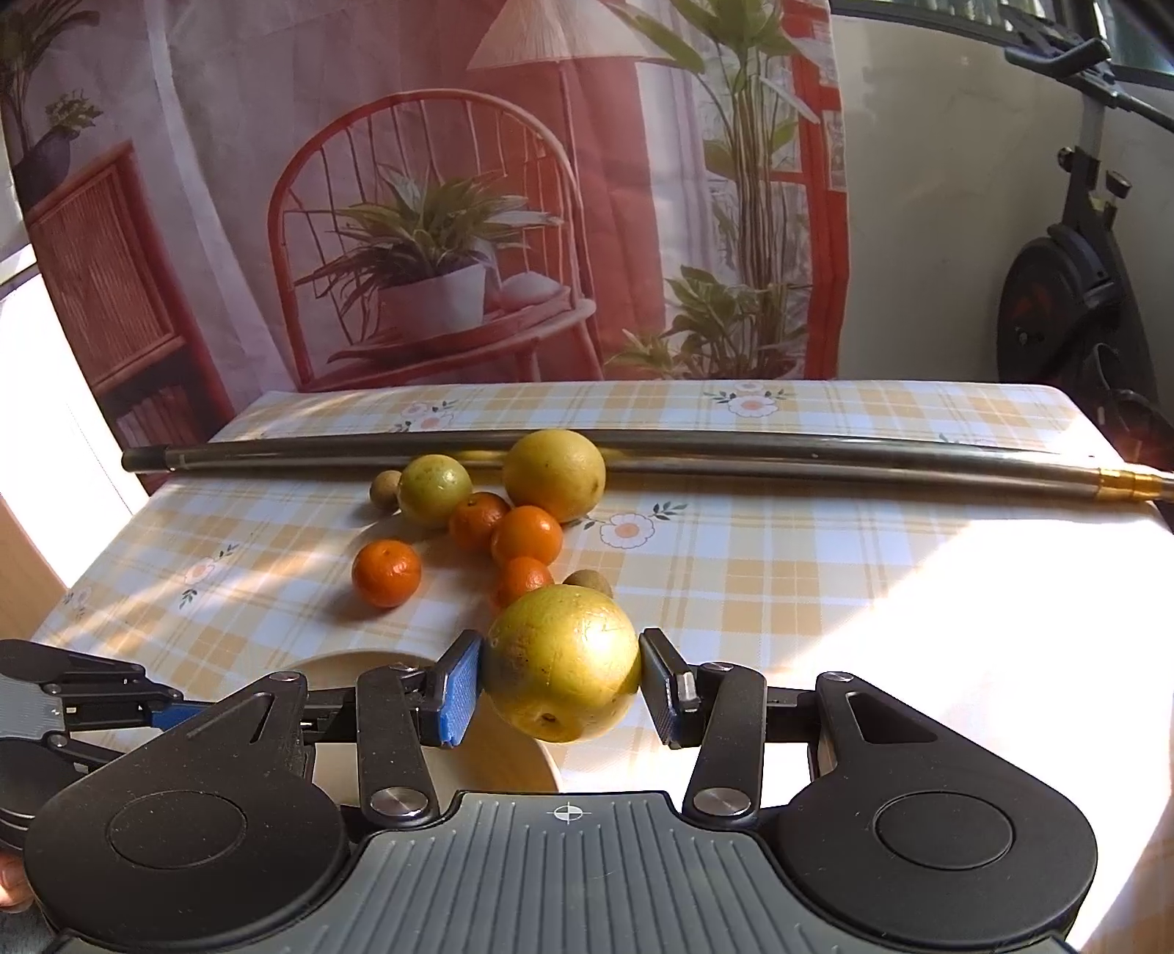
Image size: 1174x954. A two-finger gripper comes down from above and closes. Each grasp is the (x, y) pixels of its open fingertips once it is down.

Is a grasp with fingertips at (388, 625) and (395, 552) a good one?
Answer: Yes

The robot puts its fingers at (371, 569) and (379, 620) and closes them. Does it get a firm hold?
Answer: Yes

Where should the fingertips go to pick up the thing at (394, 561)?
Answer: [[340, 612], [448, 561]]

